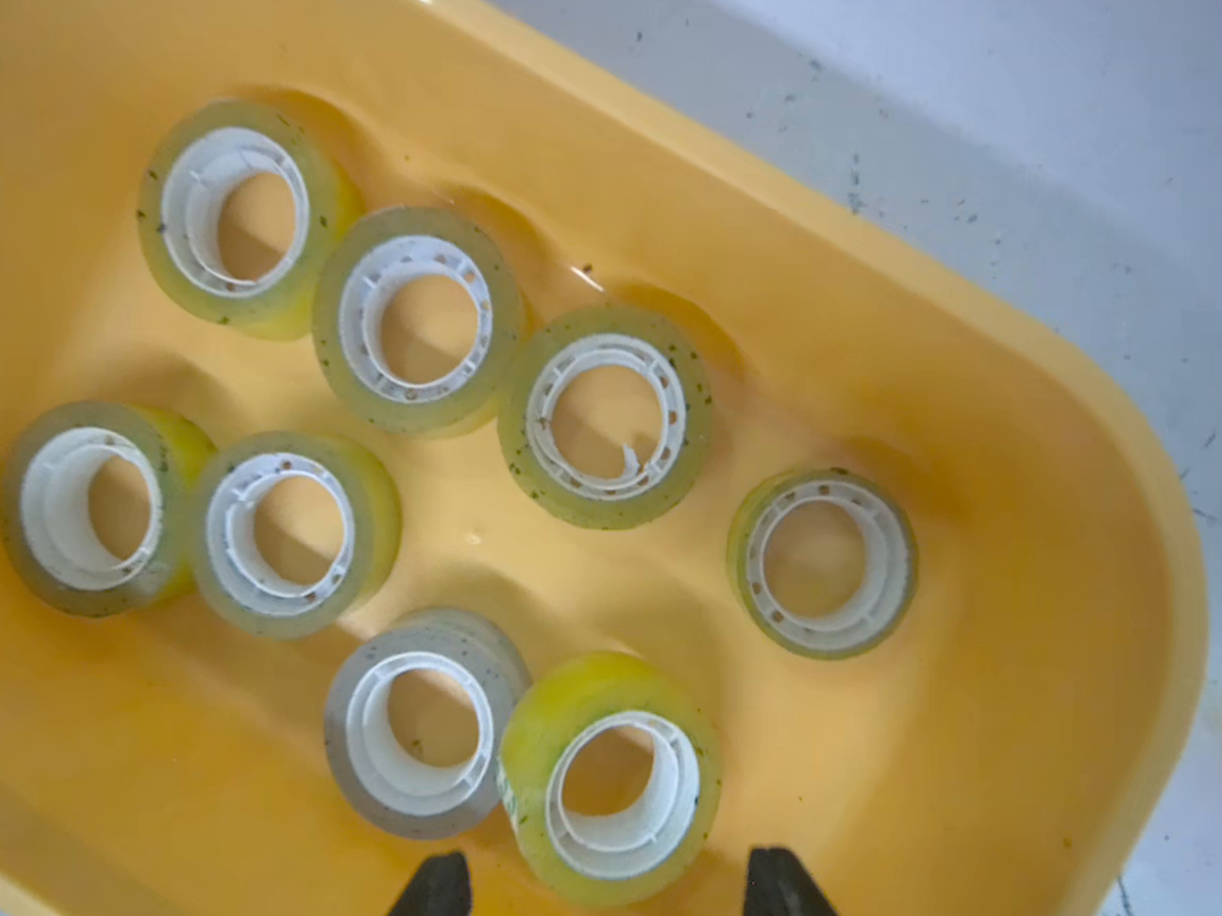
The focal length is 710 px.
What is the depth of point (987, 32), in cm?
17.1
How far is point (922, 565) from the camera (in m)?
0.171
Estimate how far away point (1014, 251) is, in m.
0.172
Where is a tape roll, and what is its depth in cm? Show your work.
Location: (80, 578)
Edge pixels: (0, 492), (193, 525)
Apparent size = sqrt((193 - 0)**2 + (525 - 492)**2) = 196 px
Physical size ~ 4.8 cm
Depth = focal length * physical size / apparent size = 710 * 4.8 / 196 = 17.4 cm
